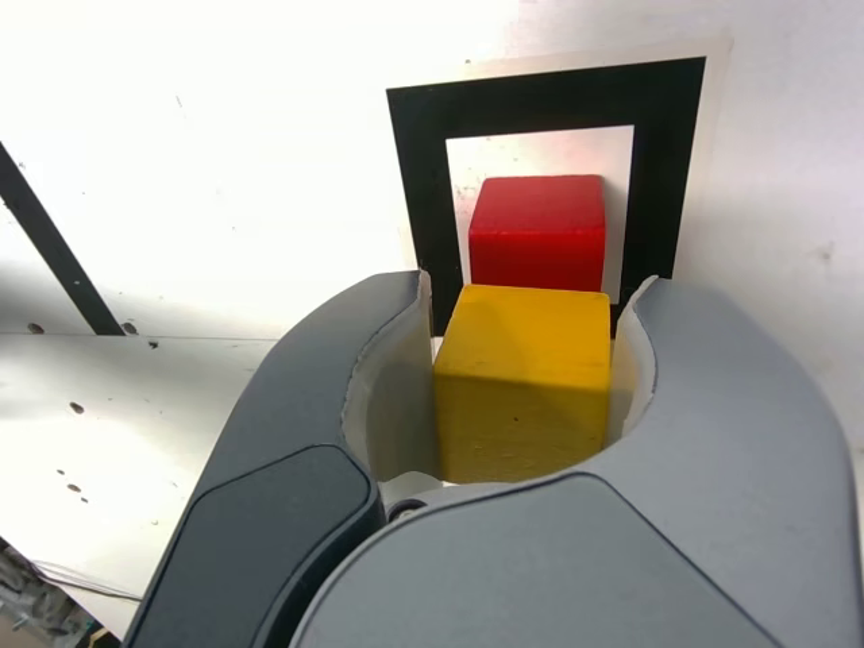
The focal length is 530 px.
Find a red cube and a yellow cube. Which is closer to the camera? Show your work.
Red cube: pixel (539, 232), depth: about 15.5 cm
Yellow cube: pixel (523, 381), depth: about 11.1 cm
Comparison: 11.1 < 15.5
Closer to the camera: yellow cube
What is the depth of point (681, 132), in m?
0.165
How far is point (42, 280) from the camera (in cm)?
26.8
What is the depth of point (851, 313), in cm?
19.1
